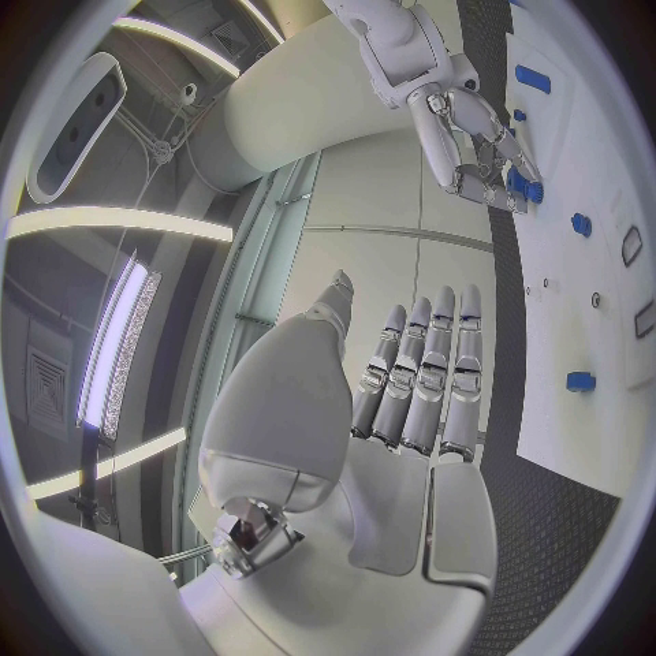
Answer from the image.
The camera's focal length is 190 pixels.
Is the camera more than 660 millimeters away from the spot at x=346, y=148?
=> yes
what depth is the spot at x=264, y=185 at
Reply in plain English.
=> From the viewpoint of this photo, the spot at x=264, y=185 is 1617 millimeters away.
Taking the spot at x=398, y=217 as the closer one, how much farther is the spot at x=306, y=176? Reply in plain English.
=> The difference in camera distance, the spot at x=306, y=176 minus the spot at x=398, y=217, is 1021 millimeters.
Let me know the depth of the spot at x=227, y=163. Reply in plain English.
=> From the viewpoint of this photo, the spot at x=227, y=163 is 1068 millimeters away.
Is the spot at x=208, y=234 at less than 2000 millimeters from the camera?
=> yes
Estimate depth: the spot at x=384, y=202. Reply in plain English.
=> The depth of the spot at x=384, y=202 is 1004 millimeters.
